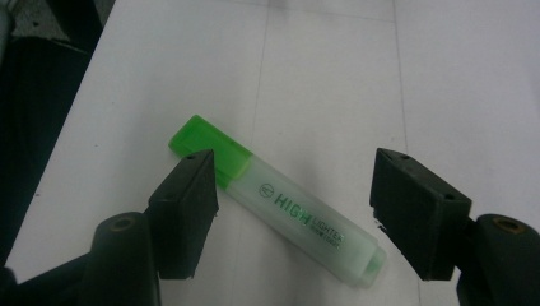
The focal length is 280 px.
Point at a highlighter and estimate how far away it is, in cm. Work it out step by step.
Location: (289, 211)
Edges: (183, 126), (377, 274)
Span in pixels = √((377 − 183)² + (274 − 126)²) = 244 px
Physical span ≈ 12.0 cm
Depth = focal length × physical span ÷ span in pixels = 280 × 12.0 ÷ 244 = 13.8 cm
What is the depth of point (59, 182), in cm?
14.8
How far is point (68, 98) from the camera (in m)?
0.27
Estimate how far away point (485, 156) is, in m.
0.17
